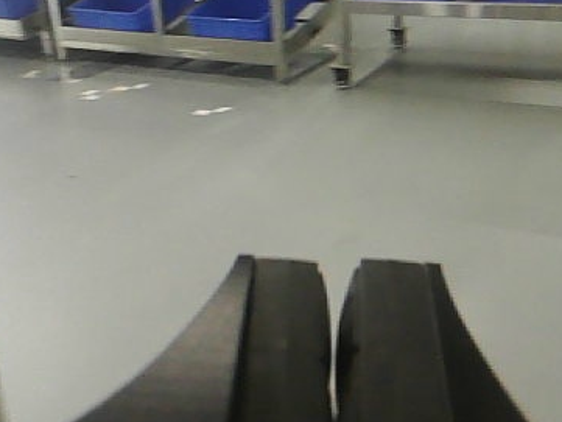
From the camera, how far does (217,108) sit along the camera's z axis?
3.077 m

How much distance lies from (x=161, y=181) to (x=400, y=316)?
2.414 meters

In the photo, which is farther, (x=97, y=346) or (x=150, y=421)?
(x=97, y=346)

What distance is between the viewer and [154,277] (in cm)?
194.7

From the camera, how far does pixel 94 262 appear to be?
80.61 inches

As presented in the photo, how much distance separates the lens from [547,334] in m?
1.612

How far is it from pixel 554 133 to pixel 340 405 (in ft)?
8.744

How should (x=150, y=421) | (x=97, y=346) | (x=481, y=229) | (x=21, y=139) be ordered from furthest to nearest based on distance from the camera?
(x=21, y=139)
(x=481, y=229)
(x=97, y=346)
(x=150, y=421)

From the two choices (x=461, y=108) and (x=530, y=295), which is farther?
(x=461, y=108)

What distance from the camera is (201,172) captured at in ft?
8.256

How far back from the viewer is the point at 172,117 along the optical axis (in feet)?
9.904

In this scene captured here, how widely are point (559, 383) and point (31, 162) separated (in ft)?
6.282

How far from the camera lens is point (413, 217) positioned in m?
2.116

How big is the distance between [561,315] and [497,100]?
1.413m

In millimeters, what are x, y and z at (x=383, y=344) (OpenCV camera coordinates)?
(12, 16, 94)

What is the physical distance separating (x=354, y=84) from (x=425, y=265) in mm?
3168

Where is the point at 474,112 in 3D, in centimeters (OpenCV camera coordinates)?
(71.7, -36.4, 281.6)

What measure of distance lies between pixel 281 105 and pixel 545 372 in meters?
1.796

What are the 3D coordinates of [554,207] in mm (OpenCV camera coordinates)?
(756, -8, 2108)

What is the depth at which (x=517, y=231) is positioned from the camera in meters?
2.007

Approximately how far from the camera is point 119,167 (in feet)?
8.575

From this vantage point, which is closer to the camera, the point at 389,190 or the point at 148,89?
the point at 389,190

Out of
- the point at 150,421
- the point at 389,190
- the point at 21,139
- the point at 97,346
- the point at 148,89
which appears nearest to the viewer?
the point at 150,421
